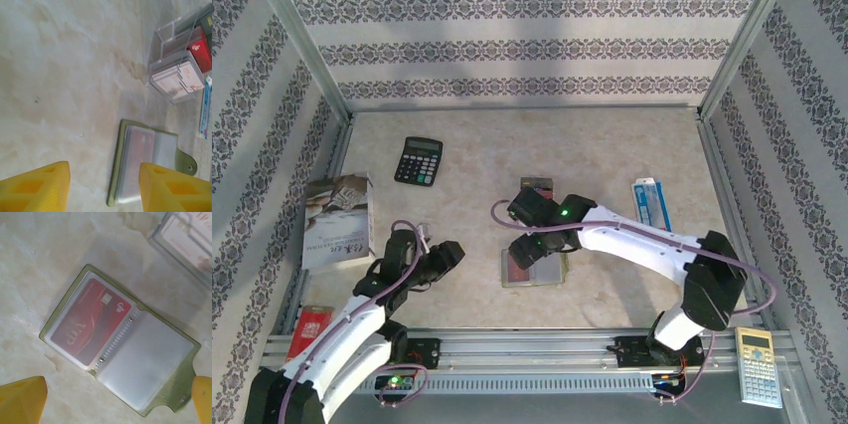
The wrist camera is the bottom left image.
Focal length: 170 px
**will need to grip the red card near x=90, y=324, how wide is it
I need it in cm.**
5.6 centimeters

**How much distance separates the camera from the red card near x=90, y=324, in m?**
0.194 meters

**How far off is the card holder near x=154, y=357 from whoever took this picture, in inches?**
7.5 inches

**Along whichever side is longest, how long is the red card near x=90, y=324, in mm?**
86 millimeters

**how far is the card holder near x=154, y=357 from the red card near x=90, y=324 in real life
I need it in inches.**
3.1 inches

